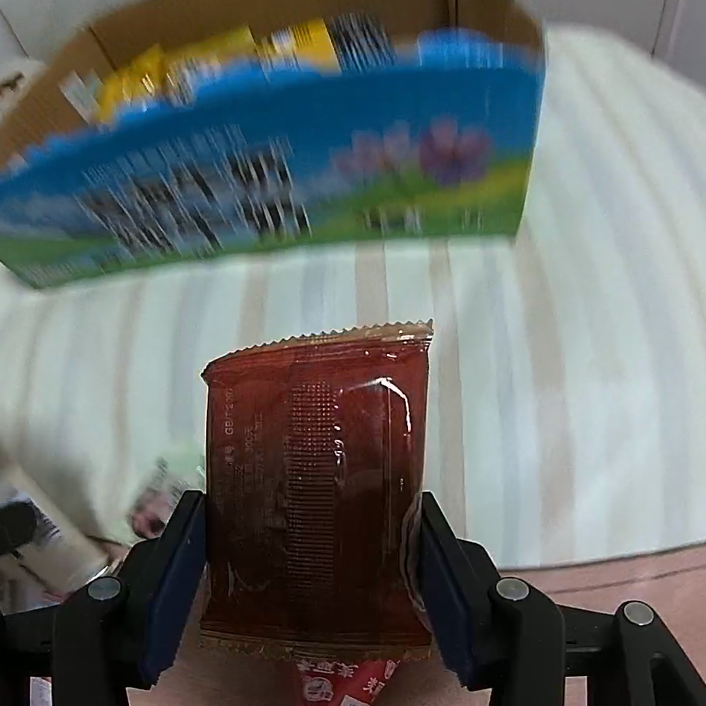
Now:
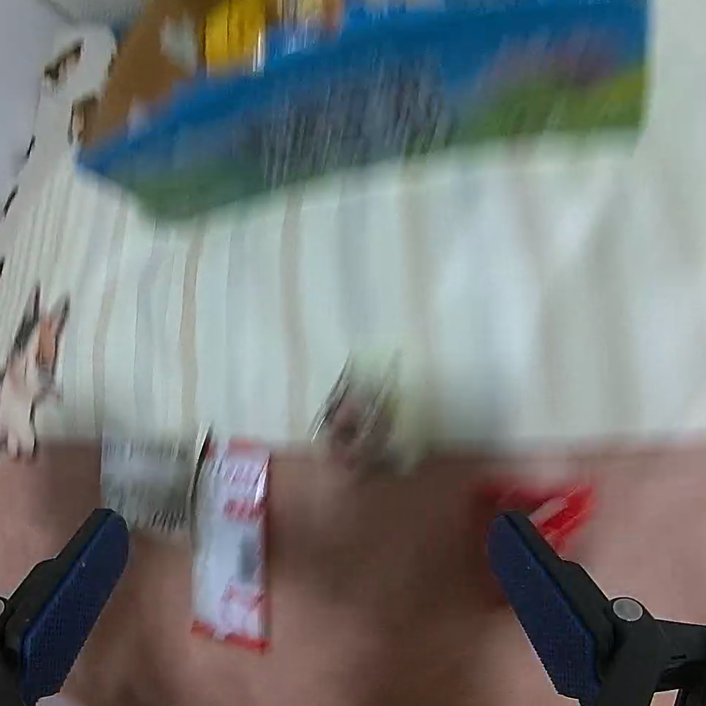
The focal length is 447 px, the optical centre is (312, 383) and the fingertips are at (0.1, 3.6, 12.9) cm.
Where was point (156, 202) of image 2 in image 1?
[12, 258]
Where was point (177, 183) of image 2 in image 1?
[31, 240]
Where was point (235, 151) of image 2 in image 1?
[85, 213]
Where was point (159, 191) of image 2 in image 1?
[15, 247]
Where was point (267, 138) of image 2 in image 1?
[114, 202]
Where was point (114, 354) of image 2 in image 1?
out of view
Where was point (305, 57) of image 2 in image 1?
[153, 121]
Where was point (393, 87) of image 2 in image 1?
[240, 159]
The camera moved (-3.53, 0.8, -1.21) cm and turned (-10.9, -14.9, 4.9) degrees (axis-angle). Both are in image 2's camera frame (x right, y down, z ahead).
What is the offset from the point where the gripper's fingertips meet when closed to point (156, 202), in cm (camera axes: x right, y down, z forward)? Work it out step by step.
Match in image 1: (12, 258)
Lens distortion: too large to triangulate
Estimated depth ≈ 28.6 cm
Right of the camera ≈ -11.1 cm
Down from the camera ≈ -12.9 cm
From the fingertips = (right, down, depth) - fingertips = (-11.1, -12.9, 28.6) - (0.1, 3.6, 12.9) = (-11.2, -16.5, 15.7) cm
Would closing now pinch that exact spot? no
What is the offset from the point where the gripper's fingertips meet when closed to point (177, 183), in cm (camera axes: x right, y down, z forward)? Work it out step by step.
Match in image 1: (31, 240)
Lens distortion: too large to triangulate
Estimated depth ≈ 26.3 cm
Right of the camera ≈ -8.9 cm
Down from the camera ≈ -13.2 cm
From the fingertips = (right, down, depth) - fingertips = (-8.9, -13.2, 26.3) - (0.1, 3.6, 12.9) = (-9.0, -16.8, 13.4) cm
Would closing now pinch that exact spot? no
